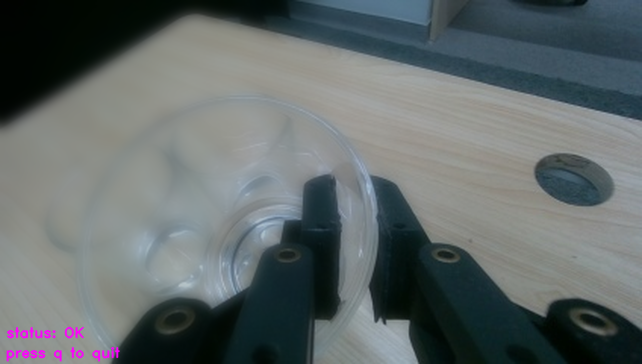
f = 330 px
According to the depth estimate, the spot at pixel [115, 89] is 0.407m from the camera.
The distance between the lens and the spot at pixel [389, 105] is 0.318m.
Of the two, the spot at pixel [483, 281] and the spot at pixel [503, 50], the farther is the spot at pixel [503, 50].
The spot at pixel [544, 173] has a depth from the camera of 0.248m.
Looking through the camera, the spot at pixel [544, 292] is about 0.196m away.
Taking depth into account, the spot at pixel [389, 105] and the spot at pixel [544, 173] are 0.142m apart.
